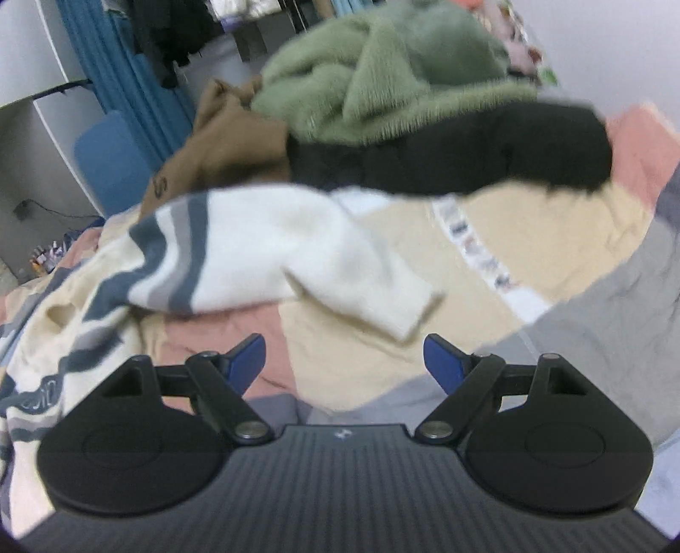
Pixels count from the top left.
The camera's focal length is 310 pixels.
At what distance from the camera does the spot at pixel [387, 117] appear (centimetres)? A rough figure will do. 40 cm.
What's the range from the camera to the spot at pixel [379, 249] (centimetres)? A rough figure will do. 26 cm.
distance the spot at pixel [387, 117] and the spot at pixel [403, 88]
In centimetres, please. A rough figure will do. 5 cm.
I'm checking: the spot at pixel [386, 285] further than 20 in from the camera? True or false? False.
